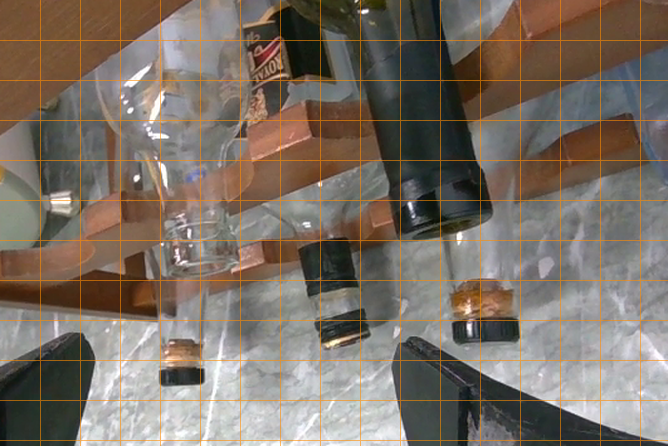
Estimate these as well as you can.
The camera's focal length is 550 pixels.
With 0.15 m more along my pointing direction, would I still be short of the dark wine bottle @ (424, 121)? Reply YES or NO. NO.
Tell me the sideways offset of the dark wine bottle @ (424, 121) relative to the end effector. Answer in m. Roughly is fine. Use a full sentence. The side-to-side move that centers the gripper on the dark wine bottle @ (424, 121) is 0.05 m to the right.
